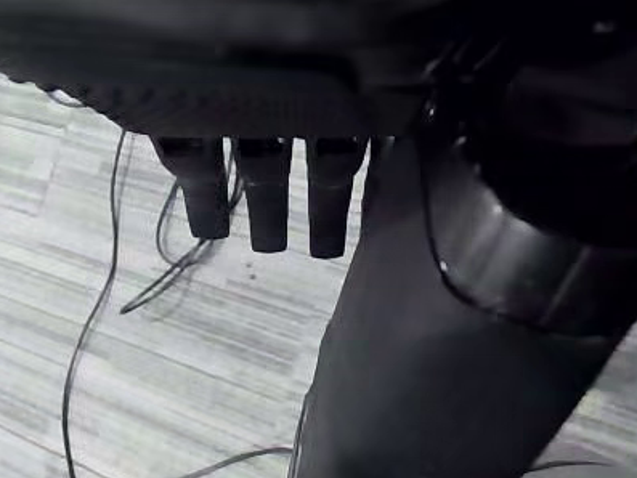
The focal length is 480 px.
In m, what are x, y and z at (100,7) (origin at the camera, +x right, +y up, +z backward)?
(-0.021, 0.022, -0.049)

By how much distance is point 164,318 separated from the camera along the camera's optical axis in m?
0.70

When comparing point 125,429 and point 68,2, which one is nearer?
point 68,2

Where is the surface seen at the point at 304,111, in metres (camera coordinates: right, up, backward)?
(-0.002, 0.017, -0.066)

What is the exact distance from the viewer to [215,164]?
123mm

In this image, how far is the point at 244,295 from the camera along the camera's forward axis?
0.67 m

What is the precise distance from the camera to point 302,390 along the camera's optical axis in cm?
61.7

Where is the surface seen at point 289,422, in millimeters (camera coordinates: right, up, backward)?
(-38, -239, -614)

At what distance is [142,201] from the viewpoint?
0.75 metres

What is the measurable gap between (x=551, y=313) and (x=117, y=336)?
0.74 m

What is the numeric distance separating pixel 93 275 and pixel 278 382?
1.115ft

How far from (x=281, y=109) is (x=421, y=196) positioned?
2.2 cm

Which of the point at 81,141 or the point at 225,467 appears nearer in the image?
the point at 225,467

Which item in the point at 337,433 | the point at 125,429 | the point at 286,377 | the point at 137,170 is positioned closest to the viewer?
the point at 337,433

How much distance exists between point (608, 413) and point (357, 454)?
0.51 meters

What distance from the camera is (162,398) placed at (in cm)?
67.6

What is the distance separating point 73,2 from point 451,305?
55mm

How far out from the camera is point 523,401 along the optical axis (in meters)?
0.07

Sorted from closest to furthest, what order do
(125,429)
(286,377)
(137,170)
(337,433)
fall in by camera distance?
1. (337,433)
2. (286,377)
3. (125,429)
4. (137,170)

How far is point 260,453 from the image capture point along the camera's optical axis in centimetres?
61.7

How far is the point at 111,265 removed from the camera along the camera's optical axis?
2.443ft

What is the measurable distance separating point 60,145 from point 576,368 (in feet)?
2.93

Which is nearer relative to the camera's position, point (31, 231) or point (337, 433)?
point (337, 433)
